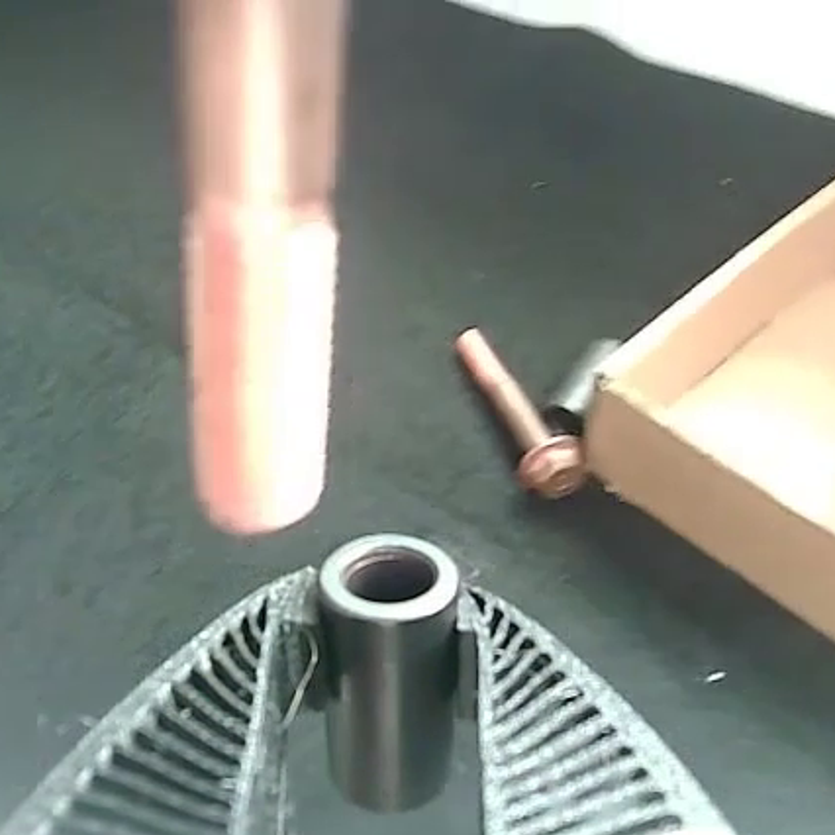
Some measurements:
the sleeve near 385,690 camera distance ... 12.1 cm
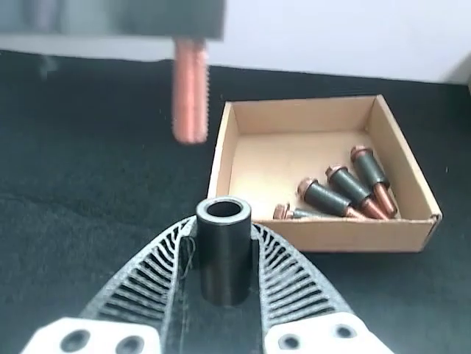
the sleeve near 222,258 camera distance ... 11.5 cm
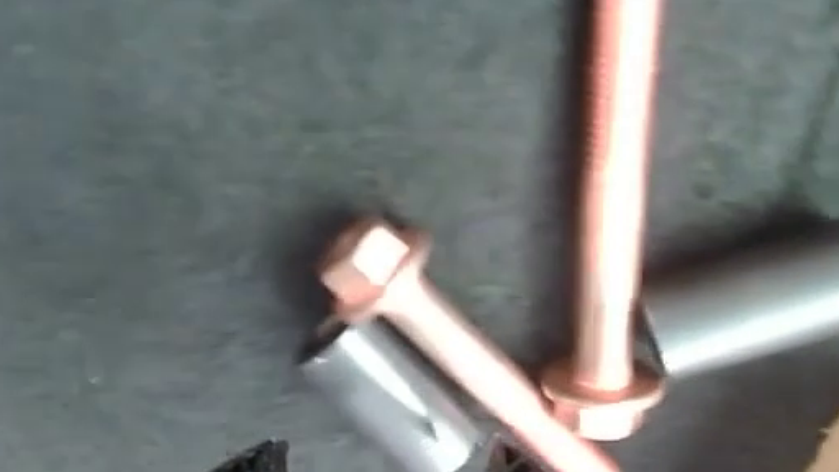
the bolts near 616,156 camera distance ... 13.5 cm
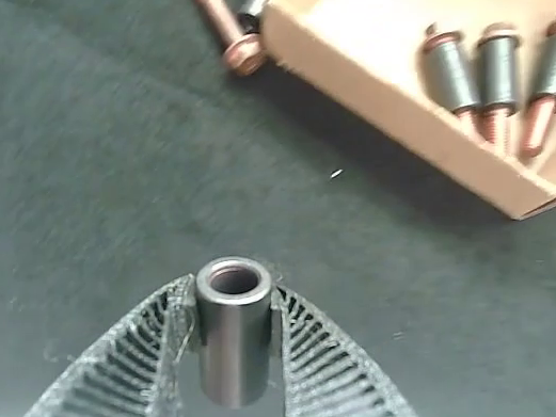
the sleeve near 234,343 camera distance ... 12.1 cm
